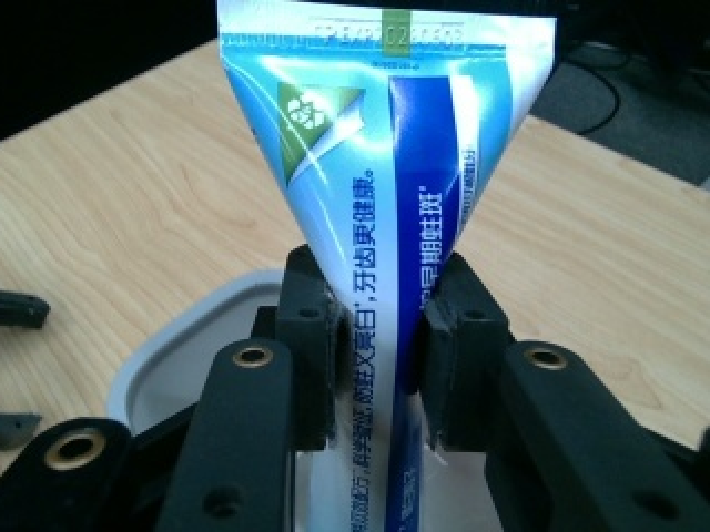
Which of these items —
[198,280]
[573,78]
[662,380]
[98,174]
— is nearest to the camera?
[662,380]

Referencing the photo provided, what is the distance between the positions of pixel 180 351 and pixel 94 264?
201mm

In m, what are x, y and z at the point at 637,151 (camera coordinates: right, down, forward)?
(0.762, -0.308, 1.332)

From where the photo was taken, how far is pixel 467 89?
0.080 metres

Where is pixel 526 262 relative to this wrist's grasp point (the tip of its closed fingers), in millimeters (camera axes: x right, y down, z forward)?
(104, -9, 194)

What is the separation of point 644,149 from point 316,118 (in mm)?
1518

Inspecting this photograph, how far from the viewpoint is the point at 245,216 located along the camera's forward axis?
33.7 cm

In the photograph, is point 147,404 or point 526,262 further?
point 526,262

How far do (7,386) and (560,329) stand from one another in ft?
1.036

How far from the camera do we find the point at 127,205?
1.144 ft

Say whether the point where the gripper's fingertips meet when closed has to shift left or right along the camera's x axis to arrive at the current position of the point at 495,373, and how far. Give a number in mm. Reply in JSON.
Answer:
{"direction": "right", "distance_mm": 19}

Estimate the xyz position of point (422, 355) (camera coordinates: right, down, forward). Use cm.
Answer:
(1.2, 1.6, 8.8)

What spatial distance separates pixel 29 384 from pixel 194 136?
0.226m

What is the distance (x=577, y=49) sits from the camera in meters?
1.662

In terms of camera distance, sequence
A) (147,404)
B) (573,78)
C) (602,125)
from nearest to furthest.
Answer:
(147,404), (602,125), (573,78)

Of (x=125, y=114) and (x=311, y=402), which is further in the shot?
(x=125, y=114)

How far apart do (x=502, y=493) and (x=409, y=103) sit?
6.1cm

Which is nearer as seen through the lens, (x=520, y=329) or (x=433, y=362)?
(x=433, y=362)

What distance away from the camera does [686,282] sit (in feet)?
0.966

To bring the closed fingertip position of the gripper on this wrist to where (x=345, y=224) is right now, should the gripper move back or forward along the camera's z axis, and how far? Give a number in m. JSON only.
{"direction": "back", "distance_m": 0.030}

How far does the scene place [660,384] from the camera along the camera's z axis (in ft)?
0.838

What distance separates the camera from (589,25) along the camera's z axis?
1.597 meters

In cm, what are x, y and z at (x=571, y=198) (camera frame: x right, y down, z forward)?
(15.0, -4.7, 34.1)

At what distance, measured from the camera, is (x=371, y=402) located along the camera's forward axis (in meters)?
0.089

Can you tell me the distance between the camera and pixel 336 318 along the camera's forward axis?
0.269 feet

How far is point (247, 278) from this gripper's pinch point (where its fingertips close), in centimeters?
6.5

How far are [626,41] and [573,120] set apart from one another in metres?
0.466
